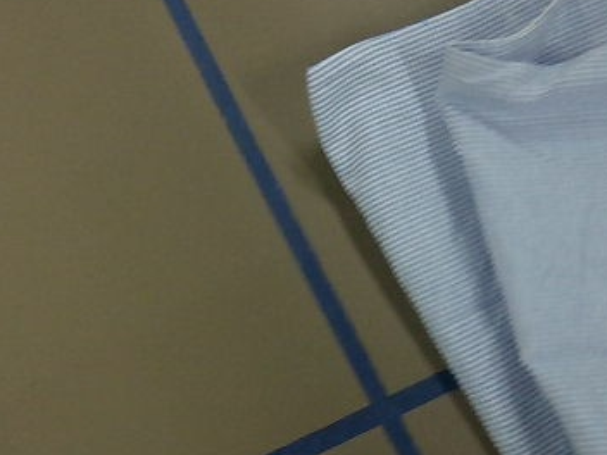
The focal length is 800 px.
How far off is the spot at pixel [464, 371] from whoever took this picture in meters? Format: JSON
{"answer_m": 0.356}
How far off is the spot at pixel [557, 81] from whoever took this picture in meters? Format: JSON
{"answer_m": 0.388}
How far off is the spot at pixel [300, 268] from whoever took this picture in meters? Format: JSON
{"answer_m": 0.377}
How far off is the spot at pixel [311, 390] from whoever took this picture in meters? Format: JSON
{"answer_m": 0.364}
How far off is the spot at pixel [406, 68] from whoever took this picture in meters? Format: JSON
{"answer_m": 0.377}
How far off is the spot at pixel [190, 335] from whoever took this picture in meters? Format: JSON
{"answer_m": 0.369}
